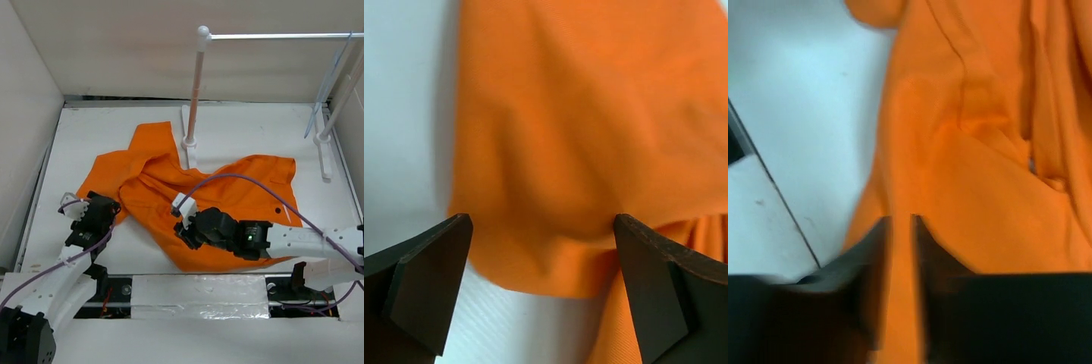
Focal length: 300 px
is the trousers @ 611,113 nearer to camera compared to pixel 699,104
(Y/N)
=> Y
is pixel 602,61 nearer to camera compared to pixel 671,282
(Y/N)
=> N
is pixel 519,185 nearer to camera compared to pixel 699,153
(Y/N)
=> Y
Let me know the depth of pixel 542,10. Give it in mm. Tell me briefly.
=> The camera is 177 mm from pixel 542,10.
